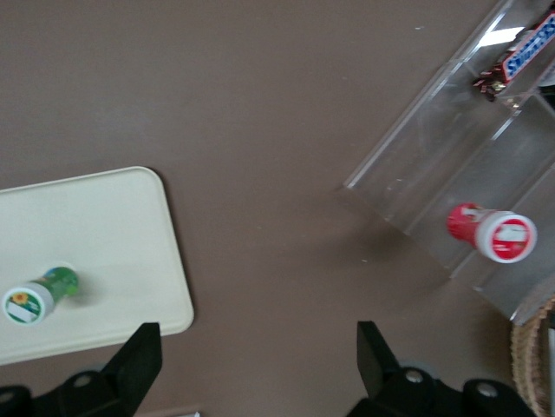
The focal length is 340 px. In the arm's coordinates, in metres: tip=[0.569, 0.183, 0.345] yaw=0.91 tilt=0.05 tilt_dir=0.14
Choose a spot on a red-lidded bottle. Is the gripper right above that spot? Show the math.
Red-lidded bottle: pixel (490, 234)
Spot straight below the gripper: (266, 205)
Error right in the picture ≈ 0.237 m
Error up in the picture ≈ -0.011 m
Picture right, in the arm's axes = (cos(yaw), sin(yaw)) = (cos(0.91), sin(0.91)) = (0.614, 0.790)
Picture up, in the arm's axes = (-sin(yaw), cos(yaw)) = (-0.790, 0.614)
Move = error right × picture right + error up × picture up = 0.237 × (0.614, 0.790) + (-0.011) × (-0.790, 0.614) = (0.154, 0.180) m
New position = tip + move = (0.569, 0.183) + (0.154, 0.180) = (0.723, 0.363) m
Distance to move = √(0.154² + 0.180²) = 0.237 m
Lined up (within 0.02 m)? 0.237 ≥ 0.02, so no
